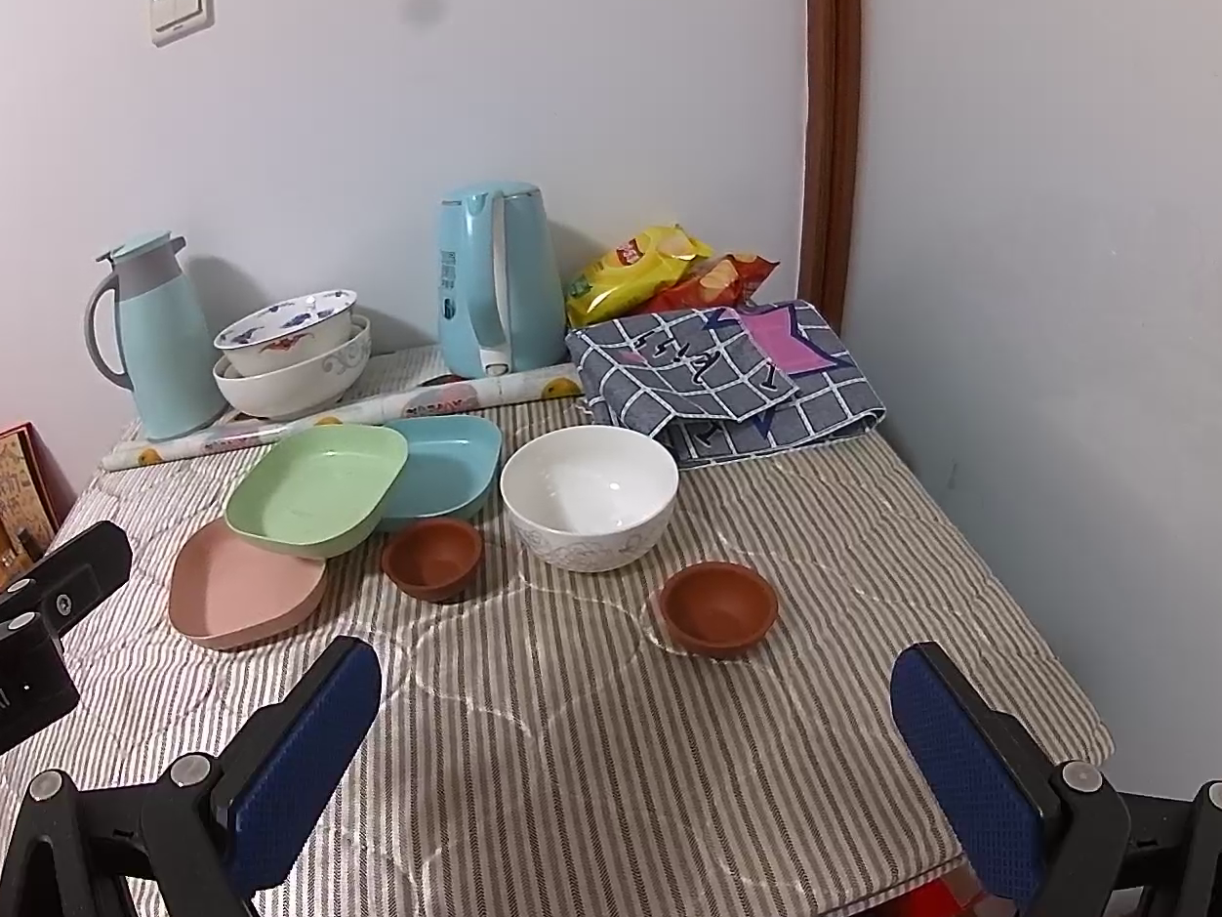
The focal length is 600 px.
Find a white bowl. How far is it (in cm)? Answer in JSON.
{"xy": [589, 495], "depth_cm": 46.1}
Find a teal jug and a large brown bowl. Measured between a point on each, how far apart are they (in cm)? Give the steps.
Teal jug: pixel (161, 327), depth ~ 51.6 cm
Large brown bowl: pixel (719, 609), depth ~ 38.4 cm
Offset in the image plane ~ 65.3 cm
Depth offset = 51.6 - 38.4 = 13.2 cm
Total distance = sqrt(offset in the image plane**2 + depth offset**2) = sqrt(65.3**2 + 13.2**2) = 66.6 cm
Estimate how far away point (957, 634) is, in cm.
36.6
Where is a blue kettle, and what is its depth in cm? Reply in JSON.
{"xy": [503, 301], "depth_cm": 58.5}
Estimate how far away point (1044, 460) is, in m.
0.471
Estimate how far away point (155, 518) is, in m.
0.466
